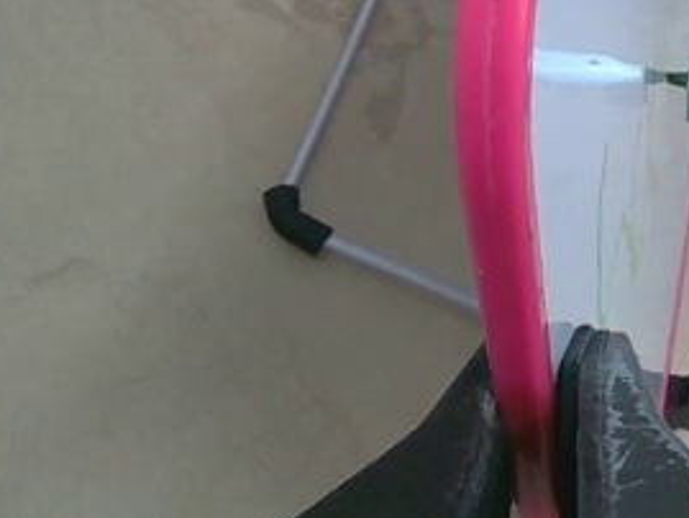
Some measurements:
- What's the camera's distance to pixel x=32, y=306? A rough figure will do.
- Approximately 328 mm.
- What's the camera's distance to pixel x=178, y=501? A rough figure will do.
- Approximately 322 mm.
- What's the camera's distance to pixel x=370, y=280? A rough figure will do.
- Approximately 376 mm.
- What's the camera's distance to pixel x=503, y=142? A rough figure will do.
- Approximately 101 mm.
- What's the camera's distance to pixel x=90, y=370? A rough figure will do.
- Approximately 327 mm.
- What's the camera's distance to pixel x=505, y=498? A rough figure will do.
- Approximately 92 mm.
